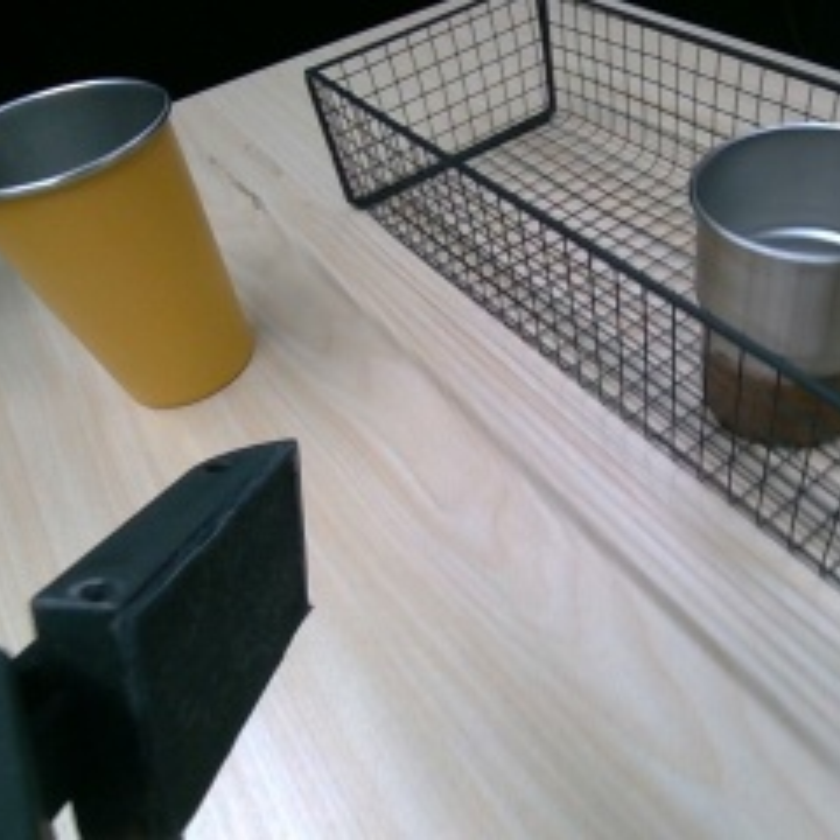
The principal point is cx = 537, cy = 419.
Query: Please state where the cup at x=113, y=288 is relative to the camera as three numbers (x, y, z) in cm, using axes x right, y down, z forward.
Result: -15.6, -4.8, 27.8
